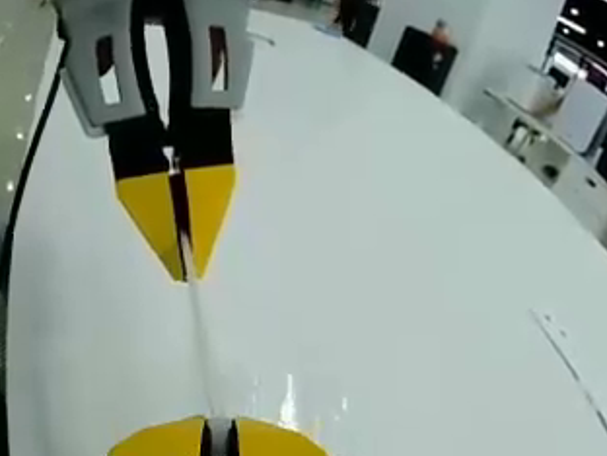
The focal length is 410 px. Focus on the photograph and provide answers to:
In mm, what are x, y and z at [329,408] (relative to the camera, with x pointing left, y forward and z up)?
(-24, 285, -133)

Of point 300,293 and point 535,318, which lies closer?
point 300,293

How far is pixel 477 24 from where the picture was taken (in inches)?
85.10

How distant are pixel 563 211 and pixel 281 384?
979 mm

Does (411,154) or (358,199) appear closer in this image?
(358,199)

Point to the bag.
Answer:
[205,353]

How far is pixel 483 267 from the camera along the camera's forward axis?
533 millimetres

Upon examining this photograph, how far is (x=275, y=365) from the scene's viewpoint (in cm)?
29.8

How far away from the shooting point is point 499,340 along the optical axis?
423 mm

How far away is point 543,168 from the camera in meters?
3.613

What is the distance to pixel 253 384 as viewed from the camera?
27.7 cm

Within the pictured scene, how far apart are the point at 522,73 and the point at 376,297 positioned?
2.528m

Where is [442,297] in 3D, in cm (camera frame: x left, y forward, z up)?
(-16.0, 44.5, -7.7)

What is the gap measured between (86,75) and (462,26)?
2679 millimetres

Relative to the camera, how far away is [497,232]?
0.641 meters

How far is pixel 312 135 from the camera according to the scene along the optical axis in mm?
658

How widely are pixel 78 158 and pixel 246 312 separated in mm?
255
